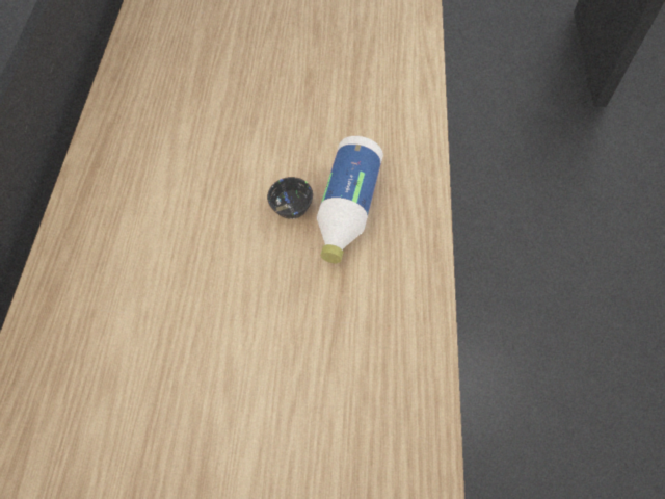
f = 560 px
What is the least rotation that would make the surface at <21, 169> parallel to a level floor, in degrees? Approximately 90°.
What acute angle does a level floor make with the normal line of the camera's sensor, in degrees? Approximately 61°.
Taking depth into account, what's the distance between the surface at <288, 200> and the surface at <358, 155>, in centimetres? Approximately 13.1 centimeters.
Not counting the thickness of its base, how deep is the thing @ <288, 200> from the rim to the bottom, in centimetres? Approximately 2.2 centimeters.
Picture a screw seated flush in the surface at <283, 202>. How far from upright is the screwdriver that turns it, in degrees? Approximately 1°.
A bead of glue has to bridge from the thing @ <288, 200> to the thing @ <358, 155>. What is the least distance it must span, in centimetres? Approximately 1.8 centimeters.
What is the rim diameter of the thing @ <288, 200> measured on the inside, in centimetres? Approximately 6.4 centimeters.
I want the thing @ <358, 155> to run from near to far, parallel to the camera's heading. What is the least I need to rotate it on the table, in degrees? Approximately 18°.
